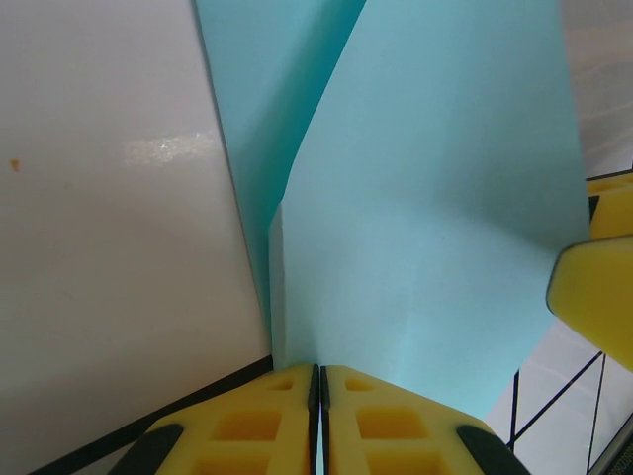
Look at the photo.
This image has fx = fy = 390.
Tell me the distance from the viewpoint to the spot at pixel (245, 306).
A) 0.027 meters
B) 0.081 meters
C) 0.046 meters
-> B
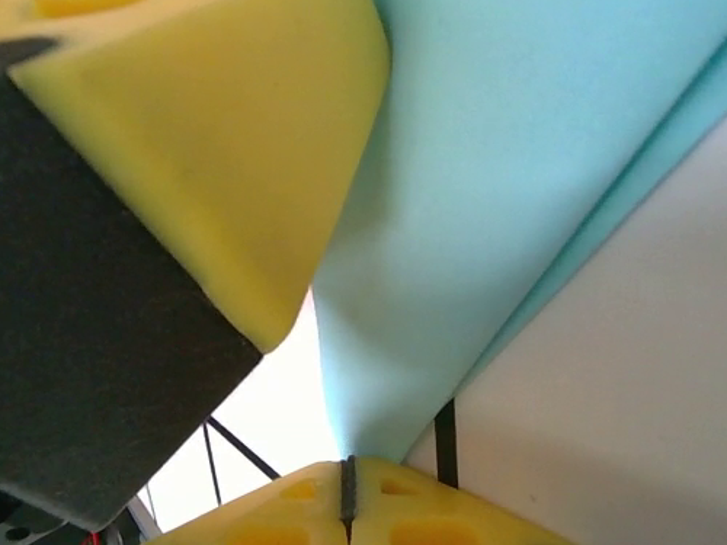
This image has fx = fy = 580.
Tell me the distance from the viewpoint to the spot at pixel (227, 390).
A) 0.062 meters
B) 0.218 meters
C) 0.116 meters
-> A
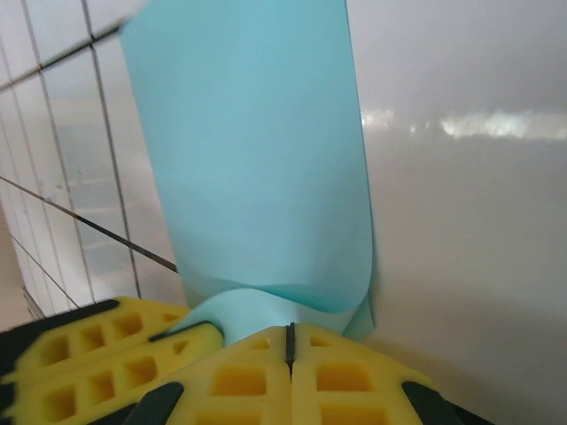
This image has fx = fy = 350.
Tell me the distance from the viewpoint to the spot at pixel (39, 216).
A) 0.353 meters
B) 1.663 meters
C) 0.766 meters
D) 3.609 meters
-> A
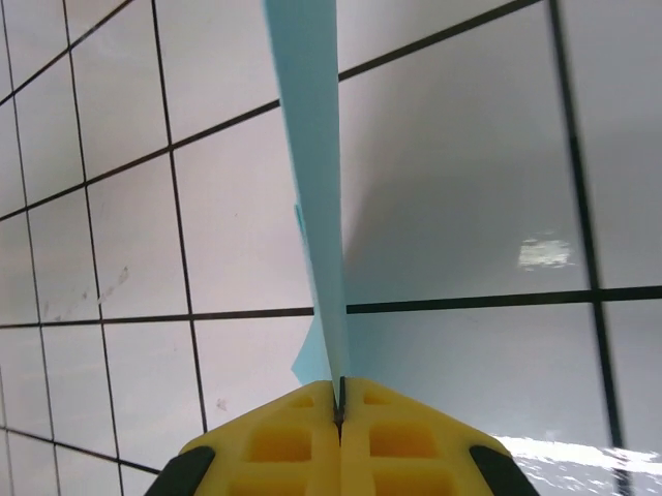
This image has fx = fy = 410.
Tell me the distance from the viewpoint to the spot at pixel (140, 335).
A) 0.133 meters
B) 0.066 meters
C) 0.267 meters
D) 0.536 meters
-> C
